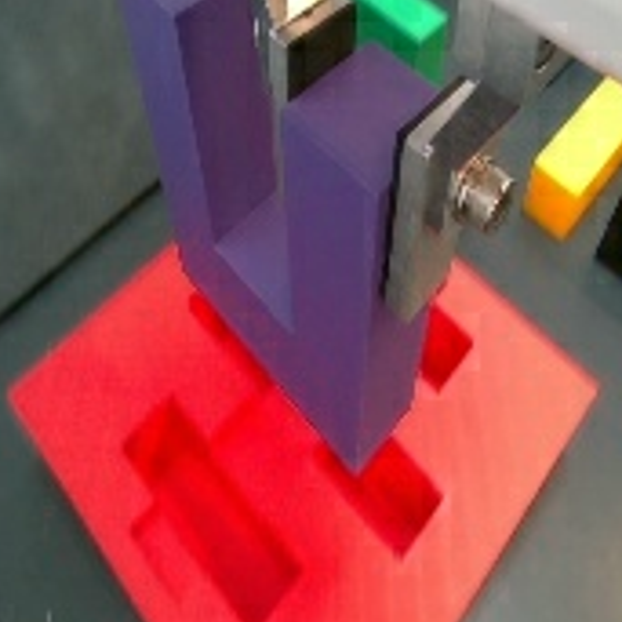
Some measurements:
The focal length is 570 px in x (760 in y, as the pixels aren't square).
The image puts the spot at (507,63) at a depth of 104 millimeters.
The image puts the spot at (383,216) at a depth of 126 millimeters.
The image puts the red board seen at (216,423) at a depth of 302 millimeters.
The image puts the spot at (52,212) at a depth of 411 millimeters.
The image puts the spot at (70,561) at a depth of 321 millimeters.
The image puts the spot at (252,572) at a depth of 310 millimeters.
